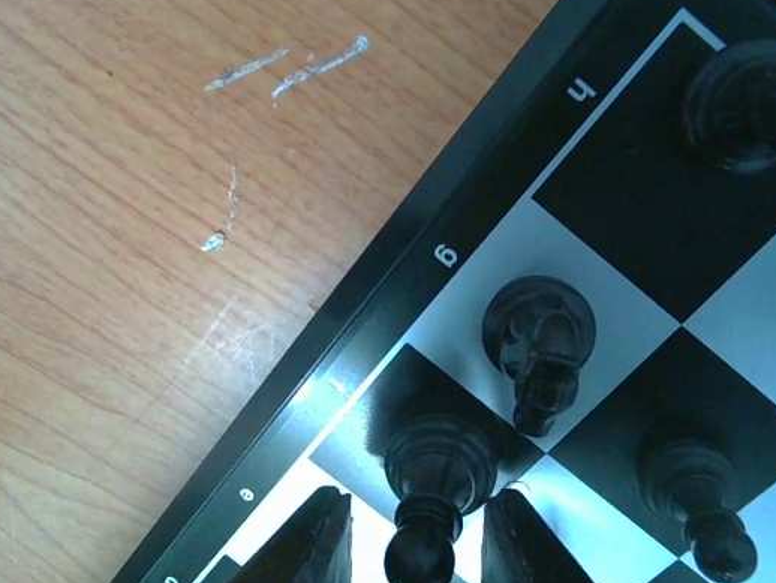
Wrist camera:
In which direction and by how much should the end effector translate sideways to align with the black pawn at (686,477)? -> 4.2 cm to the right.
